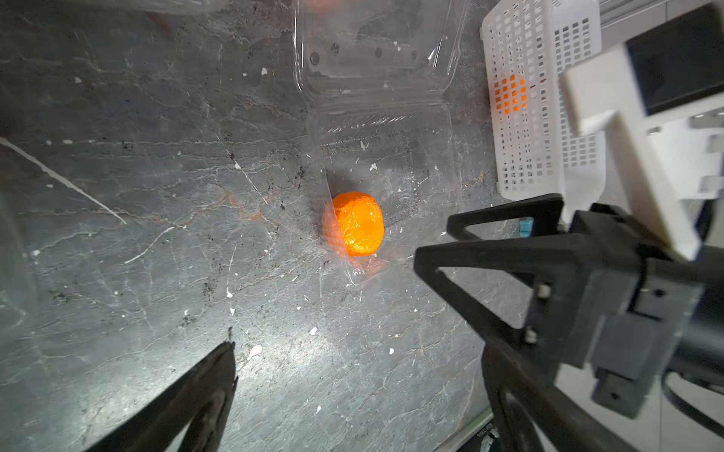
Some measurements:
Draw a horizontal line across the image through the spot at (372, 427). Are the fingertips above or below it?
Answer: above
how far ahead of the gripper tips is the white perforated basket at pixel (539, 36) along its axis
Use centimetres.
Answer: approximately 33 centimetres
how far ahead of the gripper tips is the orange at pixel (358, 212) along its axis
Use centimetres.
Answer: approximately 14 centimetres
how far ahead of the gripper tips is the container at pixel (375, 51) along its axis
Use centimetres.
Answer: approximately 26 centimetres
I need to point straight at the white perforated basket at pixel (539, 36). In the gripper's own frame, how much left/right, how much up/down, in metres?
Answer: right by 0.23 metres, up by 0.13 metres
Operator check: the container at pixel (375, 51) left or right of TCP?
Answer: right
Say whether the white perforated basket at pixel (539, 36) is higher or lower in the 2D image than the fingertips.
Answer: higher
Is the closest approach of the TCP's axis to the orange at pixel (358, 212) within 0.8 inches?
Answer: yes
